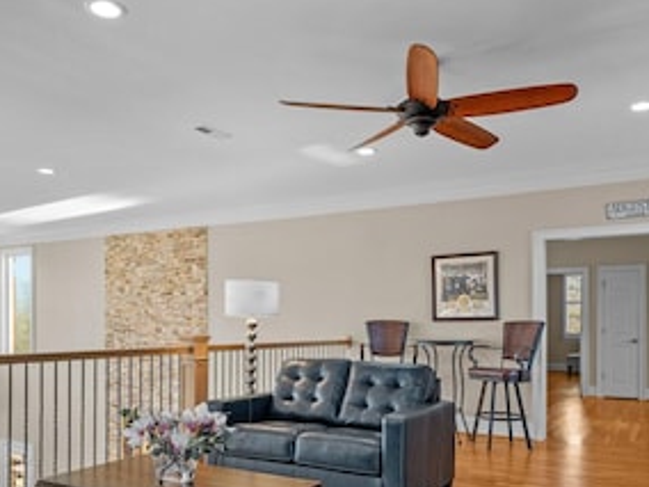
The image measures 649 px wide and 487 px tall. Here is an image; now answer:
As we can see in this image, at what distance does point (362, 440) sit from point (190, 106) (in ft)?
8.05

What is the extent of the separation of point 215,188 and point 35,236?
424 centimetres

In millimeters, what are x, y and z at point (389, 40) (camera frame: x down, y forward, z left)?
(-1007, 3404, -331)

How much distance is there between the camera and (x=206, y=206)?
8.05m

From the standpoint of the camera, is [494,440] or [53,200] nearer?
[494,440]

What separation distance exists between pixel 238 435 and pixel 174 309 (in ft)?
15.6

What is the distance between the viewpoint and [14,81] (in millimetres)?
3944

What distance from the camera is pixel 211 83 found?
4.00 m

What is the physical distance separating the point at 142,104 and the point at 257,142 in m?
1.11

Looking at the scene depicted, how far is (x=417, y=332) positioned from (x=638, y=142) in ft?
9.02

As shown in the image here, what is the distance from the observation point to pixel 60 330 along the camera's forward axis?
9.47 metres

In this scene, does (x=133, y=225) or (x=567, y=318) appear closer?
(x=133, y=225)

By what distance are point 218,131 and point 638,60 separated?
2.84m

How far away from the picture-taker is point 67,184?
670cm

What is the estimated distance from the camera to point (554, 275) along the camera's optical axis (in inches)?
417

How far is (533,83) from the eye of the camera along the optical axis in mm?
3937

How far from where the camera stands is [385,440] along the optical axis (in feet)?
11.2

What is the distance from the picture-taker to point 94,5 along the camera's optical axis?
121 inches

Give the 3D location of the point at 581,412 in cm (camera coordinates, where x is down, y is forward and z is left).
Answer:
(209, 755, -314)

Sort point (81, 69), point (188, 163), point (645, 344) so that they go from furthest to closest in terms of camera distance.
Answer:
point (645, 344) > point (188, 163) > point (81, 69)

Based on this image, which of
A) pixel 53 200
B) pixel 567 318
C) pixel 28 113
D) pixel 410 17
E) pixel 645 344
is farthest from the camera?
pixel 567 318

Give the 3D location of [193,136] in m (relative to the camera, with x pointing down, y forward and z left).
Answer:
(-0.80, 5.08, 1.02)
